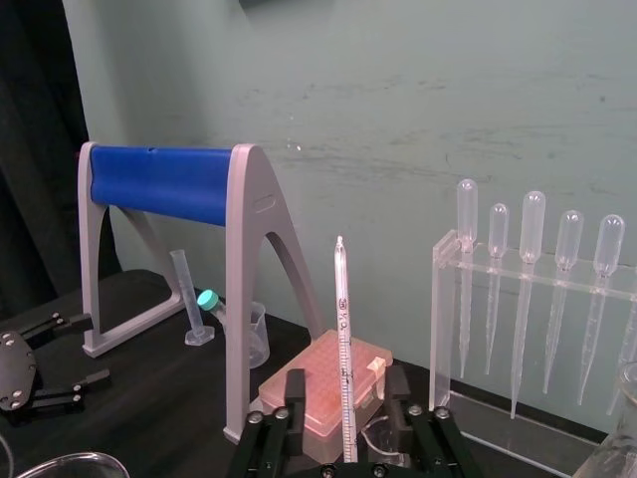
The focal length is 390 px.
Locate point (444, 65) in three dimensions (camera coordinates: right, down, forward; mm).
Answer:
(178, -262, 567)

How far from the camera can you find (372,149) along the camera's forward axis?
27.08 inches

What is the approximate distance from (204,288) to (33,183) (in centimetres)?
53.1

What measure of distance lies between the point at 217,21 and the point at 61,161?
435 mm

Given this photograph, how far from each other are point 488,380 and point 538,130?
40.8 cm

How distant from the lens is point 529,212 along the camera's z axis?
27.7 centimetres

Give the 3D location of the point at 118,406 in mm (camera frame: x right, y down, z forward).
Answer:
(-235, 187, 449)

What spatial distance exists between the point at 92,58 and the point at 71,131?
0.259 m

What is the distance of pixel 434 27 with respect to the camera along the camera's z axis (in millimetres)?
557

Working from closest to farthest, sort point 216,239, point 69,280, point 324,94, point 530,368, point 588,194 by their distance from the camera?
point 588,194, point 530,368, point 324,94, point 69,280, point 216,239

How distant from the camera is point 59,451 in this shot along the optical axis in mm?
401

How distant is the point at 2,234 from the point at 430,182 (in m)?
0.904

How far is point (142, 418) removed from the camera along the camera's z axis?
0.430m

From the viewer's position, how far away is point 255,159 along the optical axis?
1.106 feet

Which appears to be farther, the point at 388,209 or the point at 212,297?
the point at 388,209

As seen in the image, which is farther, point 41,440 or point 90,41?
point 90,41

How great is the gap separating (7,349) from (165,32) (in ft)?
2.634

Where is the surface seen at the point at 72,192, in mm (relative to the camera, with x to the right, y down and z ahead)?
(-533, -112, 827)

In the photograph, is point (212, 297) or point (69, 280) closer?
point (212, 297)

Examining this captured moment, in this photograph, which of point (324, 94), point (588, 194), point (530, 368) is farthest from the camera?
point (324, 94)

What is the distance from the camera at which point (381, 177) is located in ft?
2.284

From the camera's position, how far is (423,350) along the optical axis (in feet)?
2.546

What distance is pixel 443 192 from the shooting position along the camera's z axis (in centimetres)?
63.7
